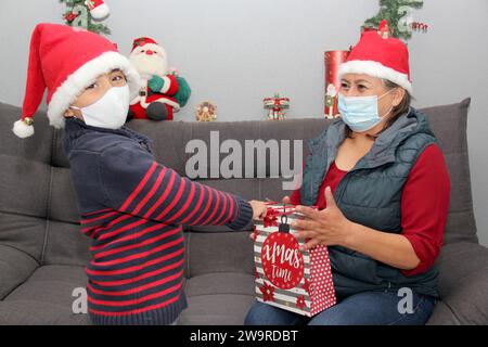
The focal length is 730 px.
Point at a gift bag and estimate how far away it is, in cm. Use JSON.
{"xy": [290, 266], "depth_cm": 173.3}
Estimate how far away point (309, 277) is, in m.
1.695
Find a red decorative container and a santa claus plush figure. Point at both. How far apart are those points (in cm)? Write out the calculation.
Red decorative container: at (332, 80), depth ≈ 254.2 cm
Santa claus plush figure: at (156, 84), depth ≈ 249.3 cm
Gap across the image ≈ 60.8 cm
Depth gap = 254.2 - 249.3 = 4.9 cm
Straight-line distance = √(gap across the image² + depth gap²) = √(60.8² + 4.9²) = 61.0 cm
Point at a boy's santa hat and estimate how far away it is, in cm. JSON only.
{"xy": [66, 71], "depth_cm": 169.4}
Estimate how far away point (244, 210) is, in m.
1.713
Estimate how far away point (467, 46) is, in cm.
265.8
